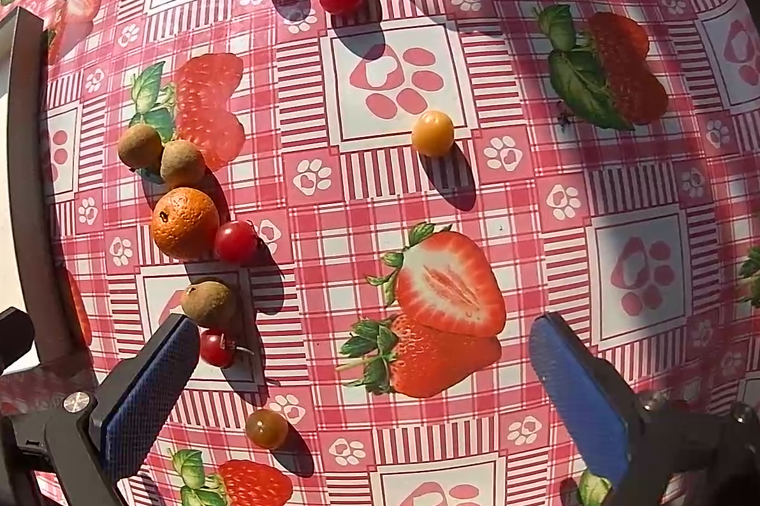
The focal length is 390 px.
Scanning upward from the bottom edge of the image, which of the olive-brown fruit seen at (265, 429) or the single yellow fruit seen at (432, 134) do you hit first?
The olive-brown fruit.
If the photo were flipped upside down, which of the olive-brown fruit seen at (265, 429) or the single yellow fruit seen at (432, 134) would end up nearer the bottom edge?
The single yellow fruit.
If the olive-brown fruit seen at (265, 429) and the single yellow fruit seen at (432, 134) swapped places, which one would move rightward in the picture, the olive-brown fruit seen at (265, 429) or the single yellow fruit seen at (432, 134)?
The olive-brown fruit.
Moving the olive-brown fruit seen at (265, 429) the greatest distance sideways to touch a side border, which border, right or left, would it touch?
Right.
